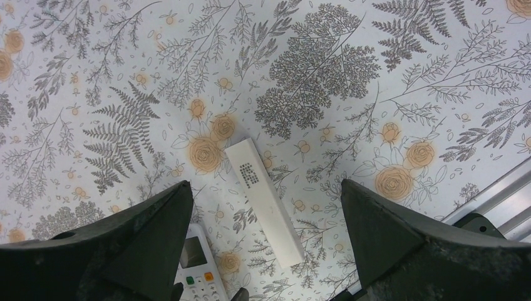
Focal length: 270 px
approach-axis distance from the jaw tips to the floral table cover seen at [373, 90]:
0.15 metres
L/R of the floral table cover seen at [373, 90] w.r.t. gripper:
right
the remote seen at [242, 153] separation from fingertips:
0.15 metres
